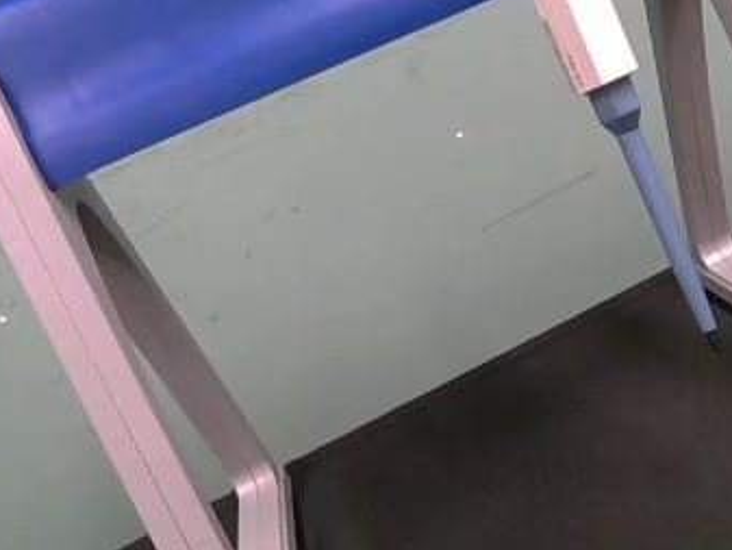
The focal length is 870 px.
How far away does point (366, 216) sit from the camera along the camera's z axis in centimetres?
70.8

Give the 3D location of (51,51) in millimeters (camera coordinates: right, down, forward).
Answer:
(-94, -67, 272)

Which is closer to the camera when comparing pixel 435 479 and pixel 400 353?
pixel 435 479

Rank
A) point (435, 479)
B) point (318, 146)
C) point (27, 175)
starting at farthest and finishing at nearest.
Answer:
point (318, 146) > point (435, 479) > point (27, 175)

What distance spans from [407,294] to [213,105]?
47.6cm

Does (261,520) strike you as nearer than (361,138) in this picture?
Yes

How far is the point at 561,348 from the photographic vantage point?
40.5 centimetres

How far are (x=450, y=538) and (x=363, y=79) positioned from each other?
419 millimetres

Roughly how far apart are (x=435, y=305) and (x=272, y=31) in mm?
495

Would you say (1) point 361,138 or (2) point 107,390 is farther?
(1) point 361,138

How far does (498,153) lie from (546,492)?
0.423 m

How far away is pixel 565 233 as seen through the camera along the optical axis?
0.747 m

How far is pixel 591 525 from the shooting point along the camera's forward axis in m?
0.307

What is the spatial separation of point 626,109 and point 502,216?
0.484 meters

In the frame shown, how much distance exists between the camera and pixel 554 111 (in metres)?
0.703

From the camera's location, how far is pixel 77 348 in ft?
0.922

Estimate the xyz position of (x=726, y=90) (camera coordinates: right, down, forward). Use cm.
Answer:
(31.1, -16.0, 71.3)

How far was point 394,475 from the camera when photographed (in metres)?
0.380

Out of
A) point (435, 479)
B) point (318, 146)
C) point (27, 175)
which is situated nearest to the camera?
point (27, 175)

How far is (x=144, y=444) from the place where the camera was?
284mm

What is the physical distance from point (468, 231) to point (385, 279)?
0.081 metres

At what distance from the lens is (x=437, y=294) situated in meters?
0.745

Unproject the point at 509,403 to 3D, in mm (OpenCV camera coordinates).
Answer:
(66, 59, 389)
